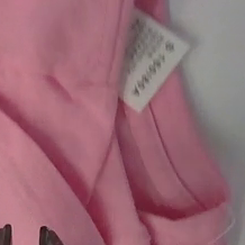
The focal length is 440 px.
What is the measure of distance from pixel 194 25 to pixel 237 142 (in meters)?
0.05

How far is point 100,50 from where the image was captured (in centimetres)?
17.9

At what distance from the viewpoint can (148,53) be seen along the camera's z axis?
0.18 meters

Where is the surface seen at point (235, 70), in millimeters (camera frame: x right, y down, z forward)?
(40, -18, 174)

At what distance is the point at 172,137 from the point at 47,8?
73mm

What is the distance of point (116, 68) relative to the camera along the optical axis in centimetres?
17.9

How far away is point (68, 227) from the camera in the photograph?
18.9cm

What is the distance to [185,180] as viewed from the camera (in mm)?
185

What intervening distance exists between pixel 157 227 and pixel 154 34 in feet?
0.26

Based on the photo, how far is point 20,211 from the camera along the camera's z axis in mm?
197

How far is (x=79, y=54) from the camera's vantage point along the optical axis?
18.1 centimetres

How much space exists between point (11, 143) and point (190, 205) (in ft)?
0.27

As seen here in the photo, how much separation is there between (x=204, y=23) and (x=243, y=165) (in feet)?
0.18

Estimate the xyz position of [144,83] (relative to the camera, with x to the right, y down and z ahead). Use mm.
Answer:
(8, -15, 182)

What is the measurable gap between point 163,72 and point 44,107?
52 mm

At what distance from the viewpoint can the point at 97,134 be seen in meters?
0.19

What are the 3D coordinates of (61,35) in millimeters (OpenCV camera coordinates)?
(-25, -35, 183)

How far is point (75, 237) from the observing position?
0.619 ft
